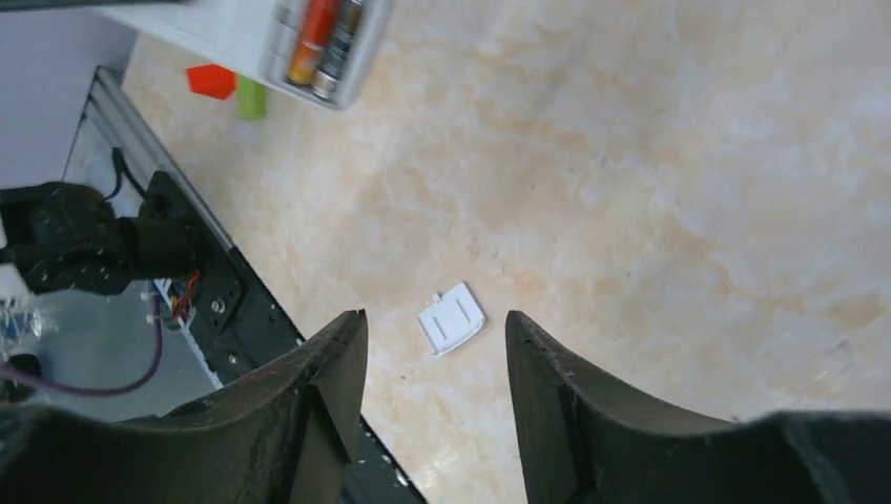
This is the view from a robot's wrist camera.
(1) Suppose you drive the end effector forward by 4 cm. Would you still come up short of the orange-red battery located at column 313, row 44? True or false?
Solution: true
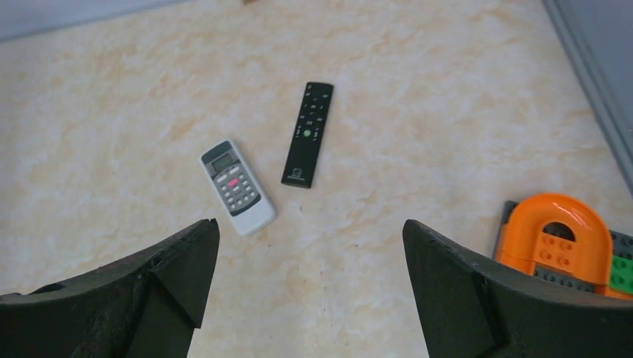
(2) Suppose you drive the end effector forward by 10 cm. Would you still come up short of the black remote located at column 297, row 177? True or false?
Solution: true
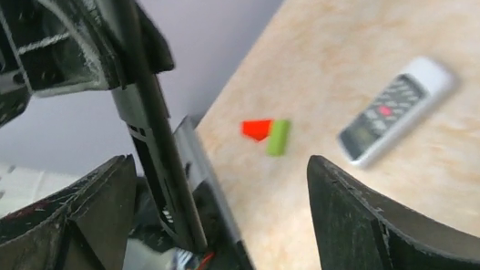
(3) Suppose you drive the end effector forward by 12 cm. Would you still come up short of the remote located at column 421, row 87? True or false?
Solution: true
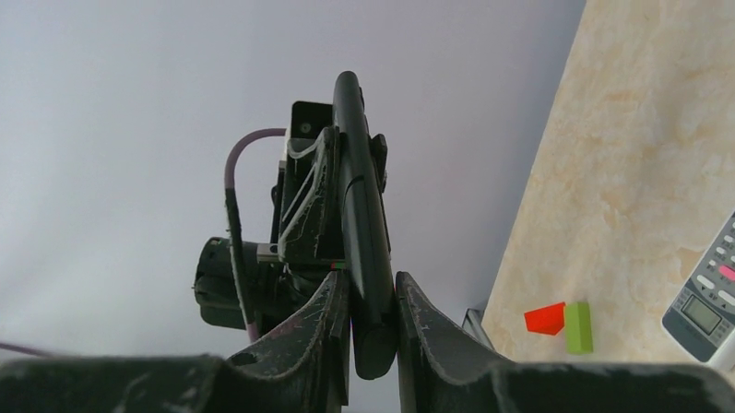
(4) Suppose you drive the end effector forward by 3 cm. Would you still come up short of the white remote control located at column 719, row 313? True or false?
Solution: true
